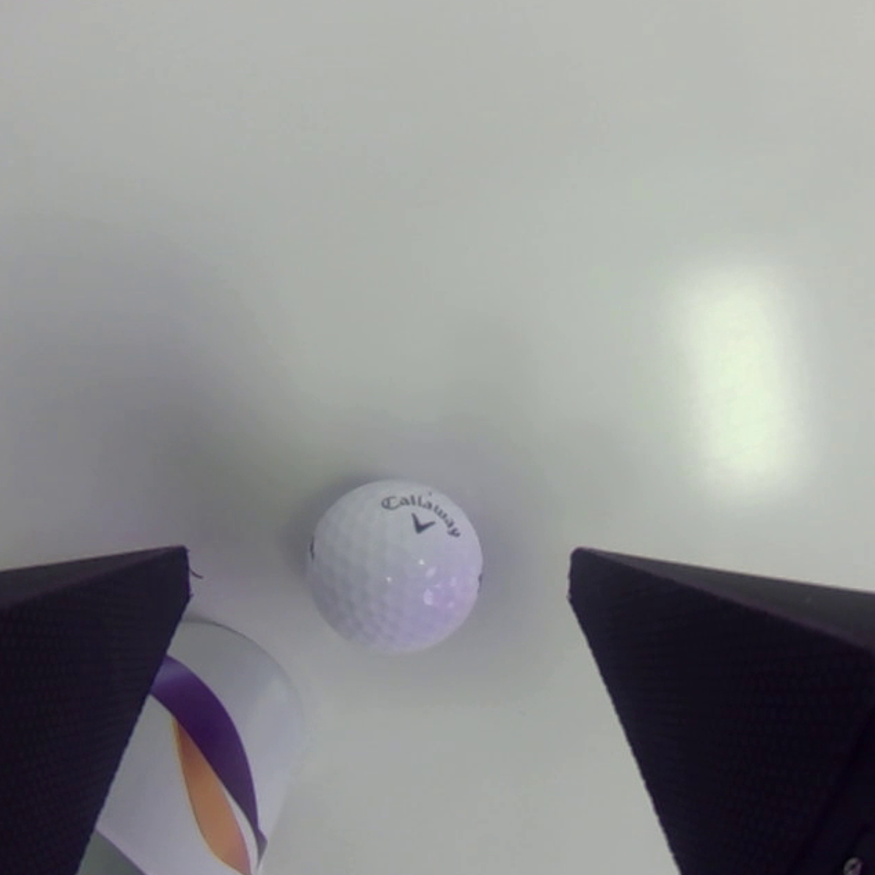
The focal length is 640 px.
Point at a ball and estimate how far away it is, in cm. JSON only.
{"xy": [396, 566], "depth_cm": 13.8}
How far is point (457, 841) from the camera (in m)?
0.177
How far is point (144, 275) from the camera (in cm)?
18.2
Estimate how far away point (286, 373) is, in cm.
17.6
